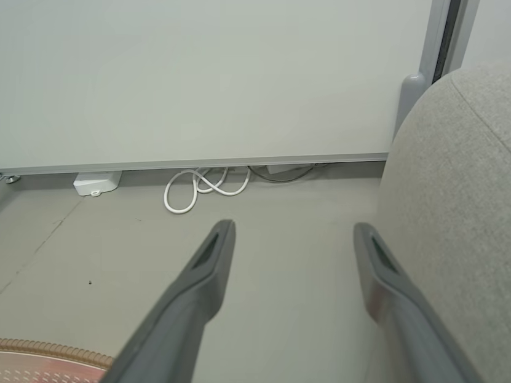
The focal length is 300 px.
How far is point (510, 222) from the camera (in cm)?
15.0
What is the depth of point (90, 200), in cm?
70.9
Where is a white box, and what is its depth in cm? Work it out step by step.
Position in the image: (96, 182)
Edge pixels: (73, 185), (118, 183)
Size in pixels = √((118 - 73)² + (185 - 183)²) = 45 px
True size ≈ 10.1 cm
Distance = focal length × true size / size in pixels = 300 × 10.1 / 45 = 67.3 cm
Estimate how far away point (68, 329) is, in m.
0.466
